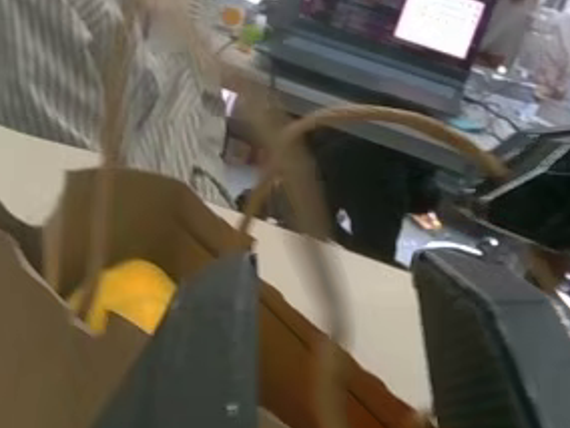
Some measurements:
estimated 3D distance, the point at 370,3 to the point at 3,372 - 132cm
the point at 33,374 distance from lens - 19cm
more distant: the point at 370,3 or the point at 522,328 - the point at 370,3
